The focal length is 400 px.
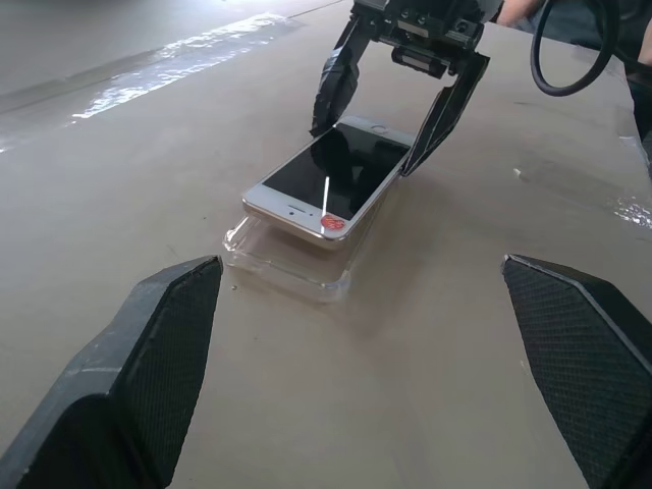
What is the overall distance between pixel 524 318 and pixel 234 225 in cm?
14.5

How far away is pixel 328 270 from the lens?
0.182 metres

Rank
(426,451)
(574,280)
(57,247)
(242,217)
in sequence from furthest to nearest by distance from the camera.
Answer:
1. (242,217)
2. (57,247)
3. (426,451)
4. (574,280)

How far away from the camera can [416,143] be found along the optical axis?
0.225m

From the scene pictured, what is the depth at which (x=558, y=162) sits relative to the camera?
0.979ft

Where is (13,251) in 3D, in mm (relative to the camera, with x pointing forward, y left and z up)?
(163, 129, -2)

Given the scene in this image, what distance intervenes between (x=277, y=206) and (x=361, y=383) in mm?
90

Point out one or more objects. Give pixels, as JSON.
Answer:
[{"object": "thin clear plastic phone case", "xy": [295, 260]}]

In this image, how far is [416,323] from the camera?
168mm

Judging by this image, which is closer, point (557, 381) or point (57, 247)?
point (557, 381)

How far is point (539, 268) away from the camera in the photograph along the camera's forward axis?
8.4 cm

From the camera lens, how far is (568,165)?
0.980 ft

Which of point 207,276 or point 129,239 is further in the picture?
point 129,239

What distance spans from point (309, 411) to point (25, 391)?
0.088 m

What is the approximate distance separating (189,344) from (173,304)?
0.46 inches

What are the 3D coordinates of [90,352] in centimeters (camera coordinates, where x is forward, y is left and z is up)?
(6.0, 3.6, -1.6)

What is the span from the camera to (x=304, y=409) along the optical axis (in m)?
0.132

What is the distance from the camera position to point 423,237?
210 mm
